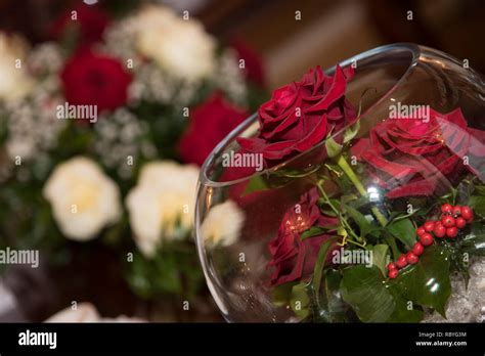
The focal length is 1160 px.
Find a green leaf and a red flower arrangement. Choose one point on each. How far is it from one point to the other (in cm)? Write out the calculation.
Green leaf: pixel (427, 280), depth ≈ 72.6 cm
Red flower arrangement: pixel (302, 115), depth ≈ 74.1 cm
Difference across the image ≈ 13.1 cm
Depth difference = 74.1 - 72.6 = 1.5 cm
Straight-line distance = √(difference across the image² + depth difference²) = √(13.1² + 1.5²) = 13.2 cm
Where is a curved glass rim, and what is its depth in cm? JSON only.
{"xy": [327, 72], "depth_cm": 82.0}
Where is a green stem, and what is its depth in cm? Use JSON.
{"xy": [359, 187], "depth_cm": 73.7}
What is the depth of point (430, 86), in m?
0.75
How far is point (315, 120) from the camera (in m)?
0.74
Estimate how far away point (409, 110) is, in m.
0.74
